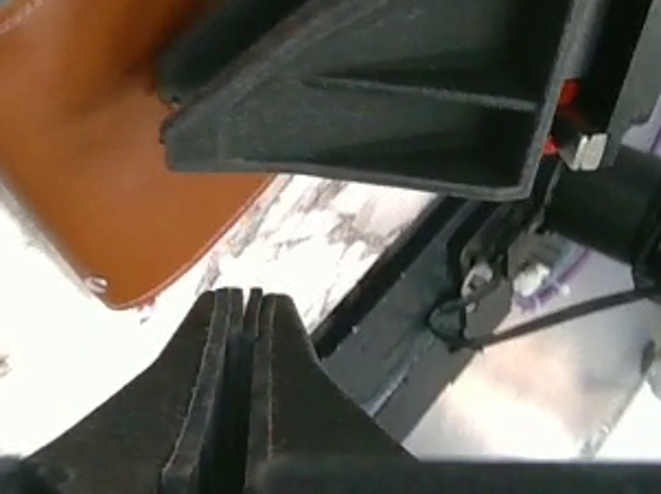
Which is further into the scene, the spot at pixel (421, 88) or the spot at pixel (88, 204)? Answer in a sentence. Of the spot at pixel (421, 88) and the spot at pixel (88, 204), the one sitting further away is the spot at pixel (88, 204).
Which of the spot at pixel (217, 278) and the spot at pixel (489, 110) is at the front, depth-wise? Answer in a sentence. In the depth comparison of the spot at pixel (217, 278) and the spot at pixel (489, 110), the closer one is the spot at pixel (489, 110).
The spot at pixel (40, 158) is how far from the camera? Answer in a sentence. In camera coordinates, the spot at pixel (40, 158) has a depth of 7.8 in.
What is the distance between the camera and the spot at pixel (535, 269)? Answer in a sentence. From where the picture was taken, the spot at pixel (535, 269) is about 21.2 in away.
